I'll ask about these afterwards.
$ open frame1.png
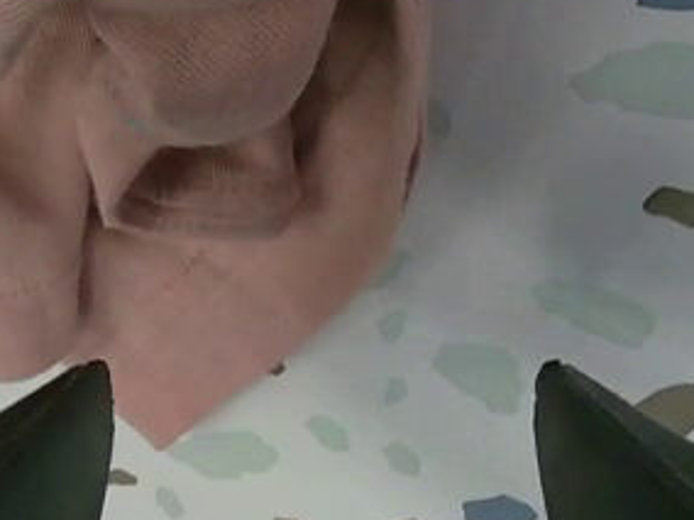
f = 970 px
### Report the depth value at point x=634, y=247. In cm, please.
Roughly 15.5 centimeters.

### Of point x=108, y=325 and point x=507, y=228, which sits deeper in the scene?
Point x=108, y=325.

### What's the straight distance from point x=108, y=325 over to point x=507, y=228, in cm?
Roughly 8.4 centimeters.

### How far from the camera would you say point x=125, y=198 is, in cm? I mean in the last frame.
Roughly 14.6 centimeters.

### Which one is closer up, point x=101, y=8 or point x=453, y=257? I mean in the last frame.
Point x=101, y=8.

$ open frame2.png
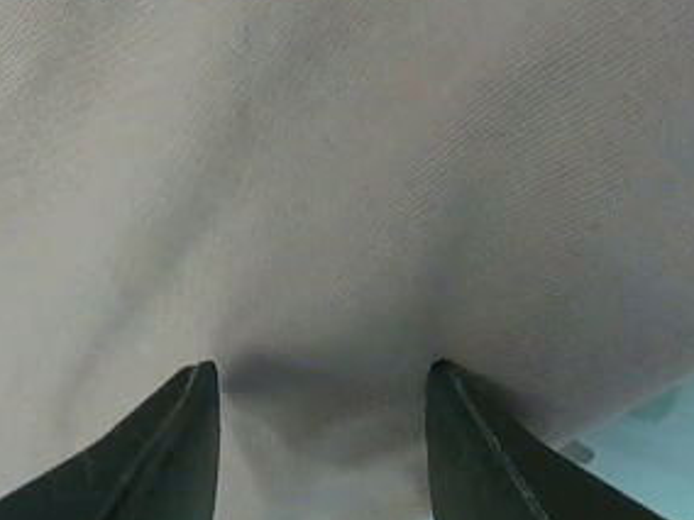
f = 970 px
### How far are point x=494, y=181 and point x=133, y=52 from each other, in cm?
Roughly 5.8 centimeters.

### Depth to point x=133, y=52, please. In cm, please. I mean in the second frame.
Roughly 14.5 centimeters.

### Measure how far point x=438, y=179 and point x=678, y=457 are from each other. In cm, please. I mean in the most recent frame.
Roughly 5.5 centimeters.

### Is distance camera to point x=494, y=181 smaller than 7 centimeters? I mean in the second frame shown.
No.

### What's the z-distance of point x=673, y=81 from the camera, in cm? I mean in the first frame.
Roughly 13.7 centimeters.

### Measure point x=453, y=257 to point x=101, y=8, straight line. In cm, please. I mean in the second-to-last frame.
Roughly 8.7 centimeters.

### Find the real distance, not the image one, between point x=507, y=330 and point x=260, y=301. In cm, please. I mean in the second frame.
Roughly 4.0 centimeters.

